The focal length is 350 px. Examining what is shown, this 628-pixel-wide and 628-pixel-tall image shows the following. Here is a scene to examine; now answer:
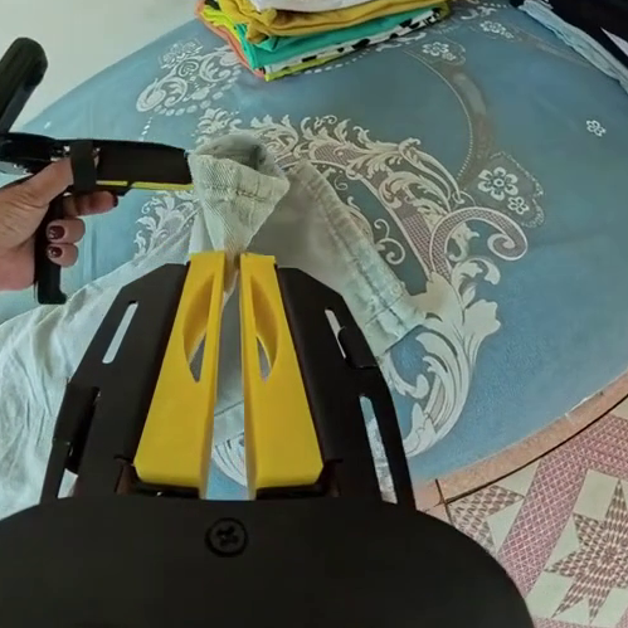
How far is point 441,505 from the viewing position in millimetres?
822

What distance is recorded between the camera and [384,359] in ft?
1.038

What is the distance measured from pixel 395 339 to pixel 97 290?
14.63 inches

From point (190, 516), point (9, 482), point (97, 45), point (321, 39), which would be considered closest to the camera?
point (190, 516)

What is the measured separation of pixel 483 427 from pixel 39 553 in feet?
1.054

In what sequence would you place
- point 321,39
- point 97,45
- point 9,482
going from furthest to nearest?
point 97,45
point 321,39
point 9,482

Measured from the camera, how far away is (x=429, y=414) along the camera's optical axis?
296mm

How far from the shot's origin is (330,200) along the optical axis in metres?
0.360

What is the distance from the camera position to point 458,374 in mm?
298

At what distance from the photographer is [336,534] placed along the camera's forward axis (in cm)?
5.3

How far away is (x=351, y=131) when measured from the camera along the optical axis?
1.403ft

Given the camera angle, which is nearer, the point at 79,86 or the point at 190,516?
the point at 190,516

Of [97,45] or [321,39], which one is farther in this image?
[97,45]

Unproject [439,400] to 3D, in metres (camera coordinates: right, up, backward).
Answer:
(0.109, -0.075, -0.297)

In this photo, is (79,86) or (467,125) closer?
(467,125)

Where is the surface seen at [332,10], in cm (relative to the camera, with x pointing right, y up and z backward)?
(5.3, 42.6, -39.1)

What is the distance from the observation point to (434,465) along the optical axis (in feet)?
0.970

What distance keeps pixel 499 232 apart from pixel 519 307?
0.082 meters

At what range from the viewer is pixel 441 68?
438 millimetres

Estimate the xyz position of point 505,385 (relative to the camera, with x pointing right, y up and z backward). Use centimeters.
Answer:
(16.9, -6.5, -29.0)

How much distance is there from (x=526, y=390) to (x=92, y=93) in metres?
1.080

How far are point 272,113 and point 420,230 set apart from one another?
0.300 m

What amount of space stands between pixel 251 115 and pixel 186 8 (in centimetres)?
61.3
